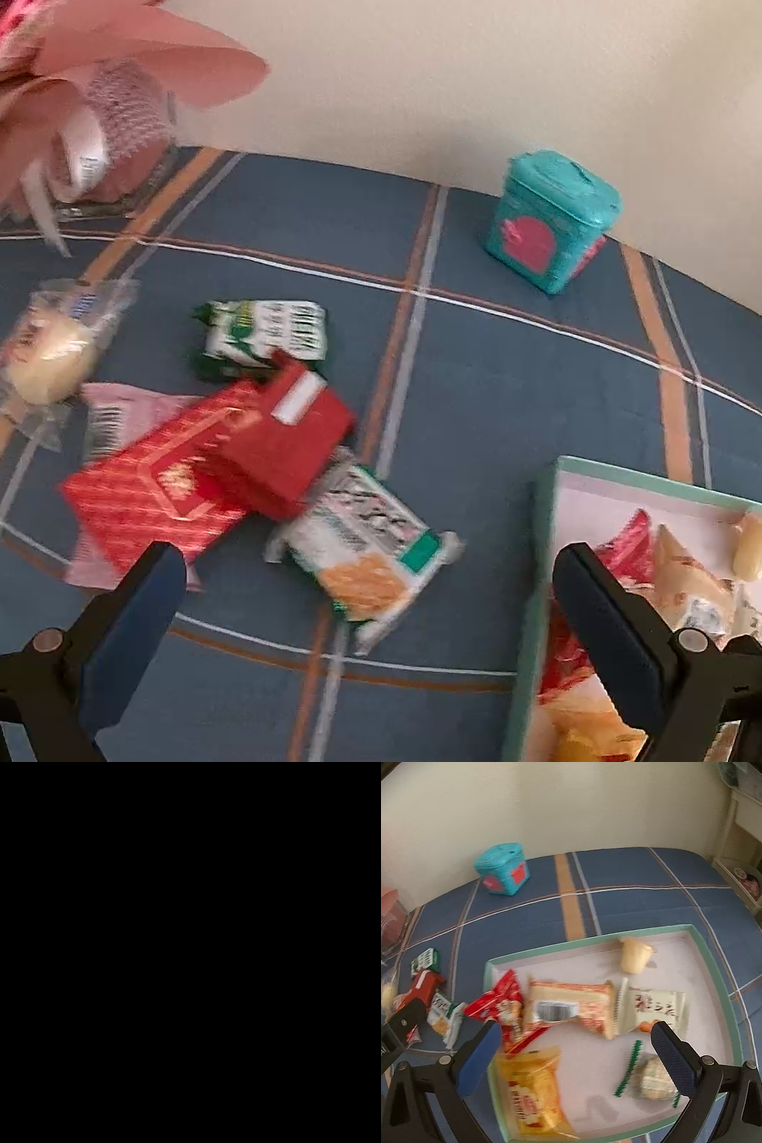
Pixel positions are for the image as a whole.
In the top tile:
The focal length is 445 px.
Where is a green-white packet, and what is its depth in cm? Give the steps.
Location: (261, 336)
Edges: (206, 340), (327, 338)
Size in pixels = √((327 - 206)² + (340 - 338)²) = 121 px
Real size ≈ 6.6 cm
Depth = focal length × real size / size in pixels = 445 × 6.6 / 121 = 24.3 cm
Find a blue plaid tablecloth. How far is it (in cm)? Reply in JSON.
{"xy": [514, 386], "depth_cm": 26.1}
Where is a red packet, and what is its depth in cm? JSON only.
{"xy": [153, 495], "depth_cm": 16.7}
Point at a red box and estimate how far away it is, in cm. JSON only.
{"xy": [289, 444], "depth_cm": 18.7}
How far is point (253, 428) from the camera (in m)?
0.180
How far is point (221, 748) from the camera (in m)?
0.151
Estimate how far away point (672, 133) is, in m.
0.265
